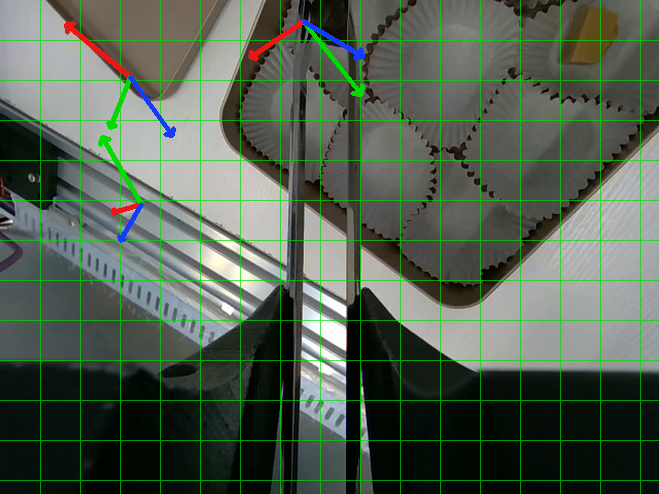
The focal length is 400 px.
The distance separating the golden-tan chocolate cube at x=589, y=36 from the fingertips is 6.9 in.
